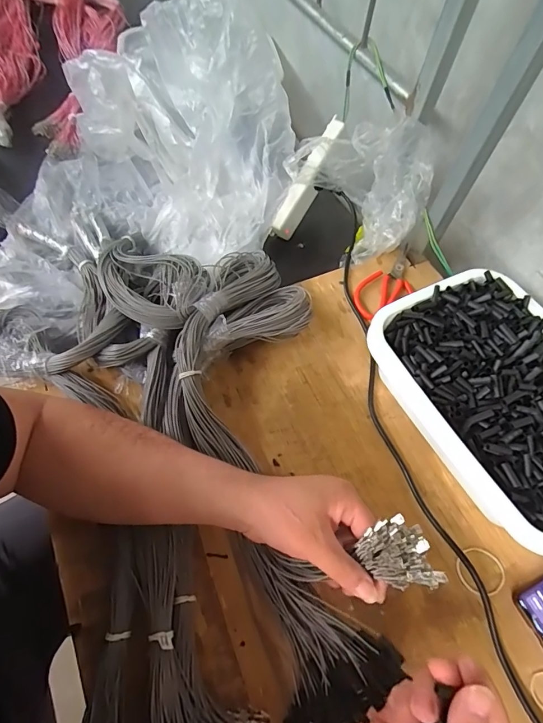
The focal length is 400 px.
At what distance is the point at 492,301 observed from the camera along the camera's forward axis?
1.578 ft

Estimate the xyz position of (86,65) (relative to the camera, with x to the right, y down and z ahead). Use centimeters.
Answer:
(-31.4, -49.8, 67.8)

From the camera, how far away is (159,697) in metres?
0.31

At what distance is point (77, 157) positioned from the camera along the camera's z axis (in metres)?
0.72

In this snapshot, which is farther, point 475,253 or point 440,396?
point 475,253

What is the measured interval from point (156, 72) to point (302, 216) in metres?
0.38

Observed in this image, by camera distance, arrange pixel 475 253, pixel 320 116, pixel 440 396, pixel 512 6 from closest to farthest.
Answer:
pixel 440 396, pixel 512 6, pixel 475 253, pixel 320 116

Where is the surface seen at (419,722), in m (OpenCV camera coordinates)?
(0.100, 0.243, 0.266)

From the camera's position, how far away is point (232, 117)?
615 millimetres

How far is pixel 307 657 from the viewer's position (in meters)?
0.36

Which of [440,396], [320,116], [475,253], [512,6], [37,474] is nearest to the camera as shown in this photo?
[37,474]

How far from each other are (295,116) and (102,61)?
0.41 m

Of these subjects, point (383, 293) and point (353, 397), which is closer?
point (353, 397)

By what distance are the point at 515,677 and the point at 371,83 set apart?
2.730 feet

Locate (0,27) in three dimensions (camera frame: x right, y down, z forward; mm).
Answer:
(-638, -786, 942)

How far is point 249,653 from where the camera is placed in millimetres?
363

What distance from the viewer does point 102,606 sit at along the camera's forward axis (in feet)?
1.23

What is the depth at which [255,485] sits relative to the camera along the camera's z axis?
1.136ft

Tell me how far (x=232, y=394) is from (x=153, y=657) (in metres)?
0.27

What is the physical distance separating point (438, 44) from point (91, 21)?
3.021 ft

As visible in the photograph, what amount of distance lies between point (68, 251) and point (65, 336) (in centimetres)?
16.4

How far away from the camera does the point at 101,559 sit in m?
0.39

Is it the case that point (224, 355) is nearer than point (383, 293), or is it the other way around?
point (224, 355)
